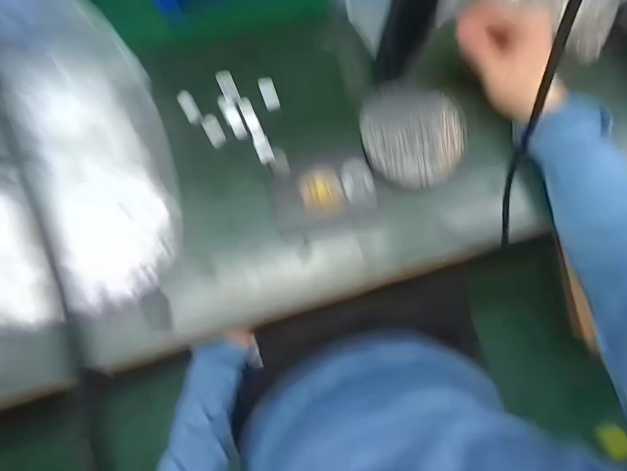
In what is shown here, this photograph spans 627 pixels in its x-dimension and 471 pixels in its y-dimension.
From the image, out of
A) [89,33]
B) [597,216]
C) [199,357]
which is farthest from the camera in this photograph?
[199,357]

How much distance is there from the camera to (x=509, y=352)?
0.56 metres

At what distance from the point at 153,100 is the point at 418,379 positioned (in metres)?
0.42

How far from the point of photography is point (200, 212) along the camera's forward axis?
37.6 cm

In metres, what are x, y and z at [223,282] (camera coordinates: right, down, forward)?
(-0.091, 0.047, 0.360)

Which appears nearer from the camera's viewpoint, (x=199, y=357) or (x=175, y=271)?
(x=175, y=271)

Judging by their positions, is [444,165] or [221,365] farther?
[221,365]

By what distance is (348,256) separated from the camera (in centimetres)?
35.7

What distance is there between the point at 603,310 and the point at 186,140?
459mm

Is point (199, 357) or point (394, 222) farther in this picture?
point (199, 357)

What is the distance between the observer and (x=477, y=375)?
1.210 ft

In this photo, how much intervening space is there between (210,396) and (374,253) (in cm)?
26.0

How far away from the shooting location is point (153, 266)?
355 mm

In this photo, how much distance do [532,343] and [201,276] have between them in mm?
530

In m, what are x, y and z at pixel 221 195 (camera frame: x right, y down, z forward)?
(-0.101, -0.046, 0.383)

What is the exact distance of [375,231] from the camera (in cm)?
35.9

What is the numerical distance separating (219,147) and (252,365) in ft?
0.98

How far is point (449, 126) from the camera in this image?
365 mm

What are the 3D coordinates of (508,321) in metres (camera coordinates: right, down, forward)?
(0.335, 0.146, 0.577)

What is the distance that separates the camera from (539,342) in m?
0.55

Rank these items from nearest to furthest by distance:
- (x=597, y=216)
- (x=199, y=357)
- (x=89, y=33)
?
(x=597, y=216)
(x=89, y=33)
(x=199, y=357)

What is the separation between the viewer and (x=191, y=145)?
0.38 m

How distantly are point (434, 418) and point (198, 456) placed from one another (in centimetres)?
26.3
